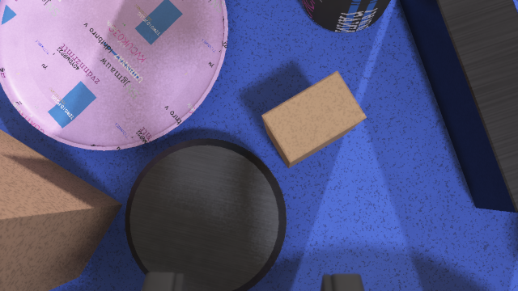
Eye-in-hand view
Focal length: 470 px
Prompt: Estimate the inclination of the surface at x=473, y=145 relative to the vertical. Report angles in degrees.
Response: 0

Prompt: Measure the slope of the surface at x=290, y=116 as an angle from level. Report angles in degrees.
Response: 0

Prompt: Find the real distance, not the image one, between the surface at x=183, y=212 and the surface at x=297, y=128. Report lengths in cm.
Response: 8.0

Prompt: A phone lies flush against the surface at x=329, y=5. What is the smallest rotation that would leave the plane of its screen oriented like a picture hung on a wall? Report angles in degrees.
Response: 0

